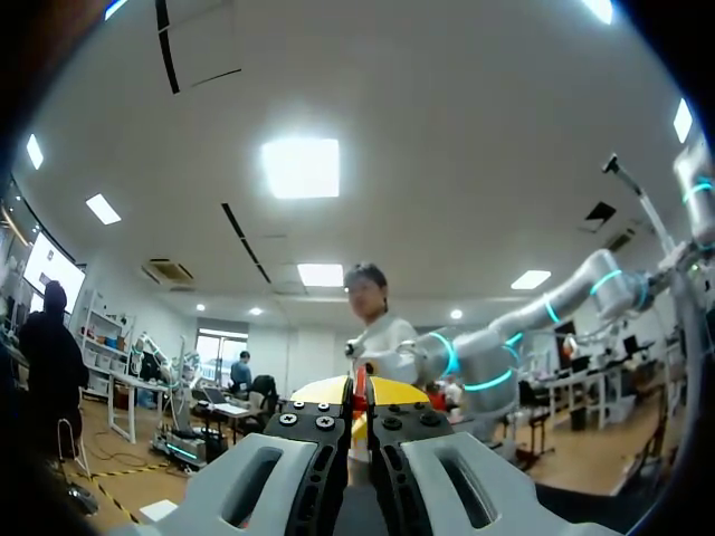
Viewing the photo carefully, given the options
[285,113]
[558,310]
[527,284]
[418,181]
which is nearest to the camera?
[558,310]

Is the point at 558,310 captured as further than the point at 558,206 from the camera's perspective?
No

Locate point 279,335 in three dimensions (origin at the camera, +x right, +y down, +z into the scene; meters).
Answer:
(-1.848, 1.330, 4.949)

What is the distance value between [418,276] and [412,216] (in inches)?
52.51

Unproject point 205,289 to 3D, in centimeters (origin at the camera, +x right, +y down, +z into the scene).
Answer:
(-290.2, 25.4, 366.4)

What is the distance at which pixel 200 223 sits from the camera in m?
2.186

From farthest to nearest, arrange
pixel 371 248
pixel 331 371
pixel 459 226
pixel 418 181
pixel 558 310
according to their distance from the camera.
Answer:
pixel 331 371, pixel 371 248, pixel 459 226, pixel 418 181, pixel 558 310

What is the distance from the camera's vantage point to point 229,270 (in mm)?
3137

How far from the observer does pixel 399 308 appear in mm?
4361

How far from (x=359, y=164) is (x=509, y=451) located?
3013 millimetres

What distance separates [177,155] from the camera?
1.370 m

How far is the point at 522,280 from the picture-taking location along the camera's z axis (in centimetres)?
368.9

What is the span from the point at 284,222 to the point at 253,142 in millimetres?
993

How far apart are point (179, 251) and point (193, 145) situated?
6.175 feet

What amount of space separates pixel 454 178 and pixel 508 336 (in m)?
1.655

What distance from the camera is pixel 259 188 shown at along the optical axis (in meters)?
1.890

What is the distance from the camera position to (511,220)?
7.634ft

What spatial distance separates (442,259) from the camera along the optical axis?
308.1cm

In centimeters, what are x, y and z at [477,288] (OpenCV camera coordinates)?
(208.3, 23.0, 394.7)

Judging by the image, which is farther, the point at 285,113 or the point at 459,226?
the point at 459,226

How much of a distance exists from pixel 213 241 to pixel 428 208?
99.30 inches

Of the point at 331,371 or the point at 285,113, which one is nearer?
the point at 285,113

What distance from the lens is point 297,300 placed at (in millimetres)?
3906
